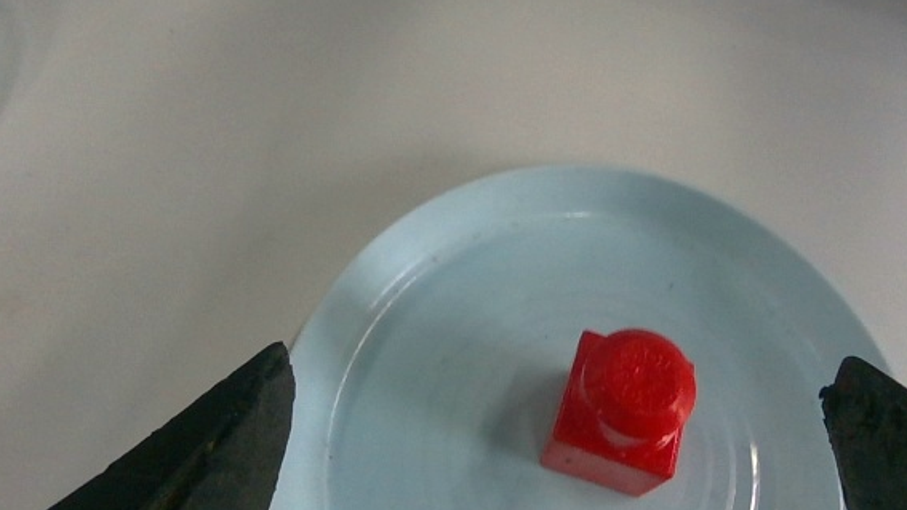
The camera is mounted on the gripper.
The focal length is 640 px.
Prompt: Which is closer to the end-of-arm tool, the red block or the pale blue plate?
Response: red block

